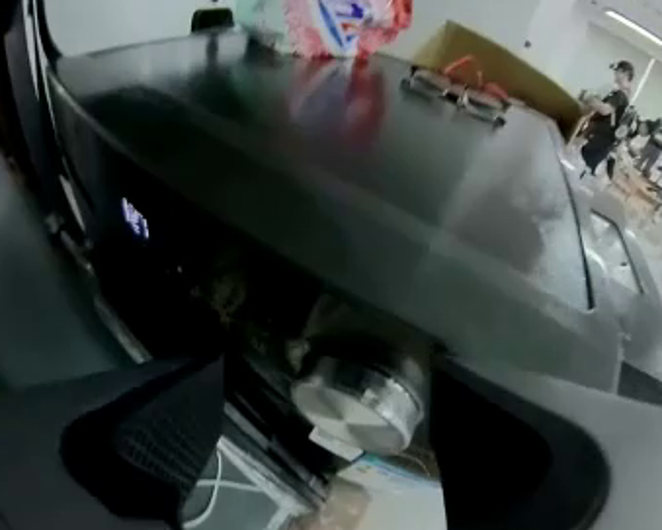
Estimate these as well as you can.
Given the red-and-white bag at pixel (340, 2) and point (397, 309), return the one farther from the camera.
The red-and-white bag at pixel (340, 2)
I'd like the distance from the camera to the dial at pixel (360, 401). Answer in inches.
5.1 in
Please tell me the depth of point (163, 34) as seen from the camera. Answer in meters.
0.441 m
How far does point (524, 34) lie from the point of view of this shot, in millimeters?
930 mm
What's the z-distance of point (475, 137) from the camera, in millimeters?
195 mm
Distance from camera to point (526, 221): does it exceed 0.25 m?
No
